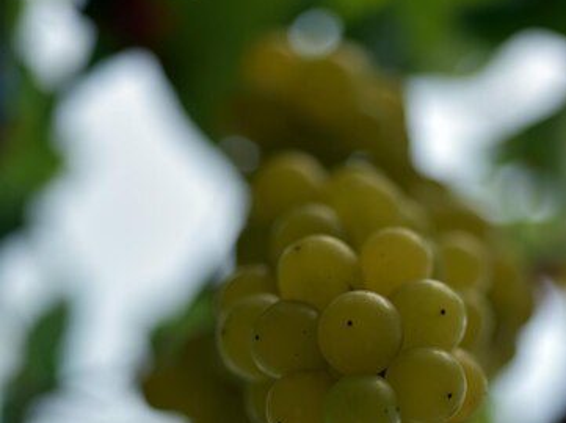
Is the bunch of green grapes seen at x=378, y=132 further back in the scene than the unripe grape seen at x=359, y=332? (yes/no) yes
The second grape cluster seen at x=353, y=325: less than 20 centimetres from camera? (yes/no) no
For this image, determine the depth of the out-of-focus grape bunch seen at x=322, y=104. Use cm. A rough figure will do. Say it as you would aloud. forty-seven centimetres
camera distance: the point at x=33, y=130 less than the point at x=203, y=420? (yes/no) no
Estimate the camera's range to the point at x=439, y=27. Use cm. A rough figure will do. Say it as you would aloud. fifty-eight centimetres
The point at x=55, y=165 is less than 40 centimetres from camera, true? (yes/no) no
